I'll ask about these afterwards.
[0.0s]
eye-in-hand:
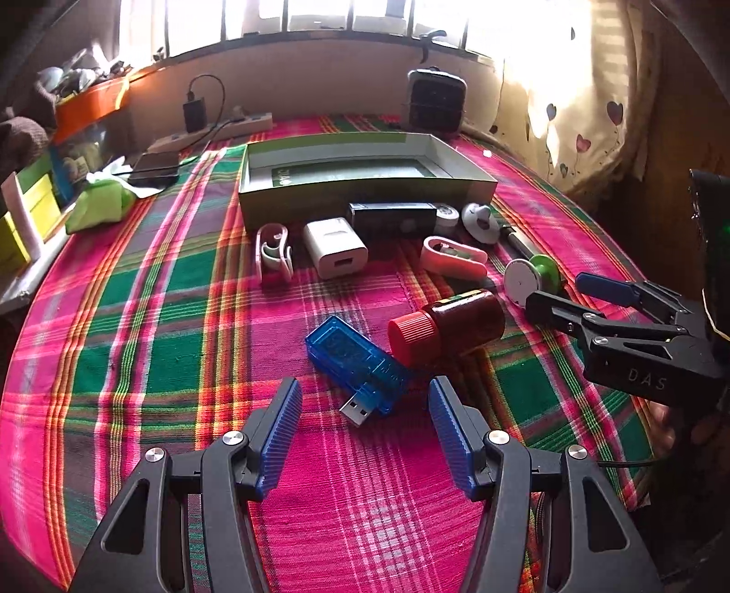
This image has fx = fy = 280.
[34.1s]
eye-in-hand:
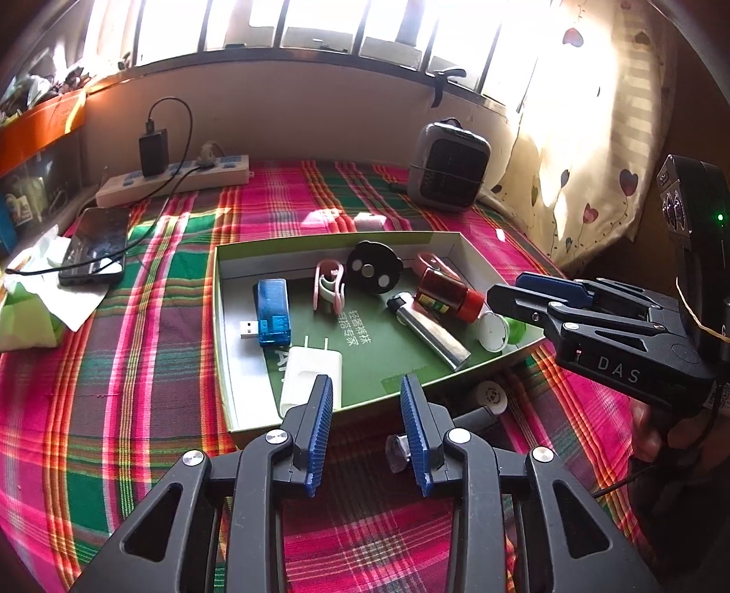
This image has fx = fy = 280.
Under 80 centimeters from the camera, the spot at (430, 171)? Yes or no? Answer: Yes.
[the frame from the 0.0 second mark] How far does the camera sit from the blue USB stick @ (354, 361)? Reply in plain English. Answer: 12.9 centimeters from the camera.
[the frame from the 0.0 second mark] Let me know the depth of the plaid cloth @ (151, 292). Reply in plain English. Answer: 16.2 centimeters.
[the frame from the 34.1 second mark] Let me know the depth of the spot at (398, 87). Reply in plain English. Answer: About 40.2 centimeters.
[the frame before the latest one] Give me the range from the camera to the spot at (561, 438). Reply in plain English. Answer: Around 11.5 centimeters.
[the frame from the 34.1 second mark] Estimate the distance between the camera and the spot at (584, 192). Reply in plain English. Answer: That's 45.0 centimeters.
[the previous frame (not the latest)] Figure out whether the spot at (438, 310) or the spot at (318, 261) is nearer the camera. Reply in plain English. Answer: The spot at (438, 310) is closer to the camera.
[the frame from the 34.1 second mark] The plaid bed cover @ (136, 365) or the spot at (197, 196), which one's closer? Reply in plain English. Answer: Going with the plaid bed cover @ (136, 365).
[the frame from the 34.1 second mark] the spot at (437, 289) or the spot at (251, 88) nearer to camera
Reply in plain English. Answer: The spot at (437, 289) is nearer the lens.
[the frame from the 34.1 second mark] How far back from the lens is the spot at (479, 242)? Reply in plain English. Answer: It's about 36.5 centimeters away.
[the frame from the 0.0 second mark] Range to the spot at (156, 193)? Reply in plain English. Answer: Around 25.4 centimeters.
